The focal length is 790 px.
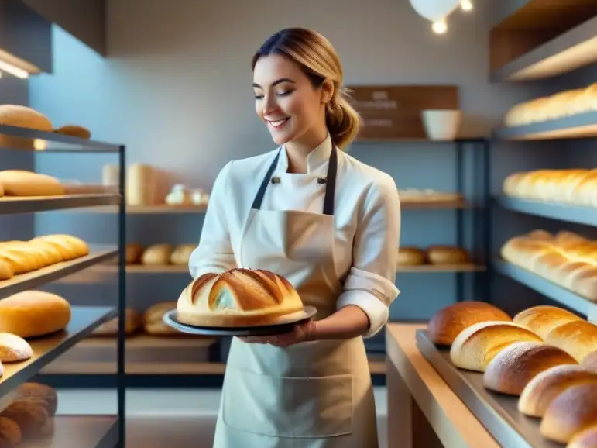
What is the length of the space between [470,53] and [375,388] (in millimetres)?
2126

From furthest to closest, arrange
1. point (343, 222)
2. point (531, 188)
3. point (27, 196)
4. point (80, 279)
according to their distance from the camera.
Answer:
point (80, 279), point (531, 188), point (27, 196), point (343, 222)

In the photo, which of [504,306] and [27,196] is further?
[504,306]

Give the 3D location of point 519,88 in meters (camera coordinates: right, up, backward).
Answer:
(1.37, 0.84, -4.92)

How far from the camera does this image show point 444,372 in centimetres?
171

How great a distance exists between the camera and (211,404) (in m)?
4.24

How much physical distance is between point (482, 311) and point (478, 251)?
2988 millimetres

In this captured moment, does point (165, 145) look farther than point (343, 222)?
Yes

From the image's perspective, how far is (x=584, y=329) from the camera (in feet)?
5.30

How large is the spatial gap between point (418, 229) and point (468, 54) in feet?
3.69

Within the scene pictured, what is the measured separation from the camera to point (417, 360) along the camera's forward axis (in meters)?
1.91

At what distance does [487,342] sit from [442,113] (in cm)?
304

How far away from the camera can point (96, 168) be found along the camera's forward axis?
4845 mm

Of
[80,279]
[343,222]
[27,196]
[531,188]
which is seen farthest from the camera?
[80,279]

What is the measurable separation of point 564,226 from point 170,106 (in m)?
2.51

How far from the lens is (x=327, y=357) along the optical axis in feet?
5.64

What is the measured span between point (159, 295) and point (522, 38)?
2739 millimetres

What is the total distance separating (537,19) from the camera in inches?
172

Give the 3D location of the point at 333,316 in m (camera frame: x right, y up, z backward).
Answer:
(0.07, -0.18, -1.56)

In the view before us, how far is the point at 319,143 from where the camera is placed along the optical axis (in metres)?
1.77

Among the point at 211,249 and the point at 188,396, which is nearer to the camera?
the point at 211,249

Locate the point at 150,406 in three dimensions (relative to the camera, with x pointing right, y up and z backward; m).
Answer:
(-0.79, -0.97, -4.20)

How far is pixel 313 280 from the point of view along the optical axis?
1.72 metres
